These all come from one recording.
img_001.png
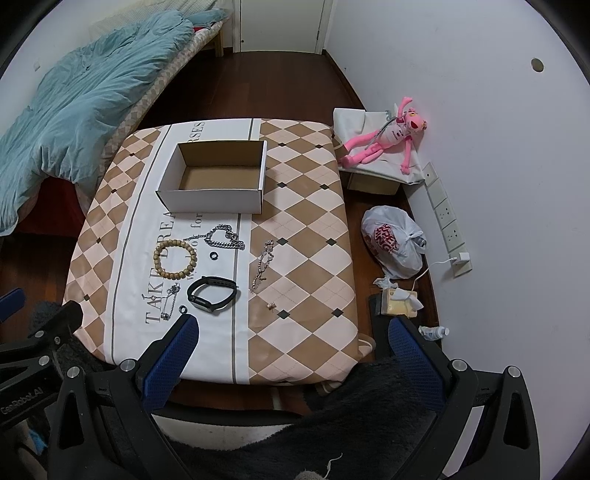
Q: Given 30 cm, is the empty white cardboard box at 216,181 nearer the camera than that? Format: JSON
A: {"answer": false}
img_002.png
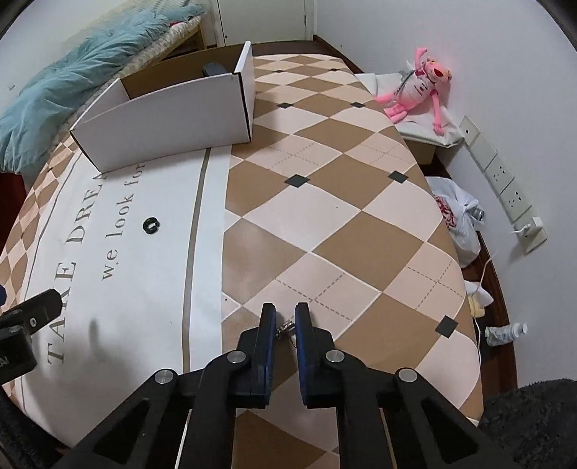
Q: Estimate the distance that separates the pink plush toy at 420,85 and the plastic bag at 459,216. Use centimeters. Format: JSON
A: {"answer_cm": 45.9}
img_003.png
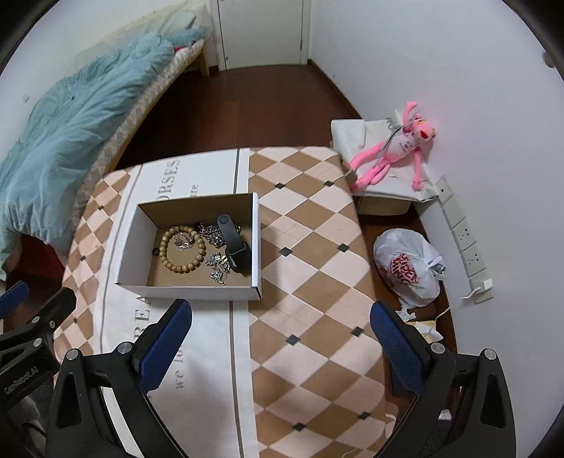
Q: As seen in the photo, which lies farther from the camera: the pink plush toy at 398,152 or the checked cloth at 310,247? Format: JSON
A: {"answer": "pink plush toy"}
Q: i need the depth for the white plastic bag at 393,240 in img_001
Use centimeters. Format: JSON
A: {"answer_cm": 70.6}
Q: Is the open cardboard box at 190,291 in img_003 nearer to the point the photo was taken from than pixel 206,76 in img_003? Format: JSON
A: {"answer": true}
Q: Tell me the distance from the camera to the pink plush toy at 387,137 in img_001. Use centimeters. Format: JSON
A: {"answer_cm": 79.7}
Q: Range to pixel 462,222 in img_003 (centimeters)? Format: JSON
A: {"answer_cm": 51.5}
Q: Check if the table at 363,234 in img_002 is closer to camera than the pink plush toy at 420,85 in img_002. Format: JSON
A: {"answer": true}
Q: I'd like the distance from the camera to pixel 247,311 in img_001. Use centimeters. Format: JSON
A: {"answer_cm": 33.0}
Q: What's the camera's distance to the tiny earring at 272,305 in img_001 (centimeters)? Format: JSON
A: {"answer_cm": 33.3}
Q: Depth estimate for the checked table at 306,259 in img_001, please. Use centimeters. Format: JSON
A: {"answer_cm": 37.2}
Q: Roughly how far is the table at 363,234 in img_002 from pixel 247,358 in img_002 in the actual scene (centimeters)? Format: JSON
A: {"answer_cm": 10.8}
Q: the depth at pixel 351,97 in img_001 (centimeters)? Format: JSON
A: {"answer_cm": 134.2}
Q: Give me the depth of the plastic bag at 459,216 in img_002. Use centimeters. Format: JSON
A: {"answer_cm": 46.7}
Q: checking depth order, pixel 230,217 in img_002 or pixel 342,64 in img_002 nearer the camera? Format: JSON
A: {"answer": "pixel 230,217 in img_002"}
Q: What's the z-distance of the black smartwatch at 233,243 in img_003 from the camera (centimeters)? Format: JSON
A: {"answer_cm": 25.3}
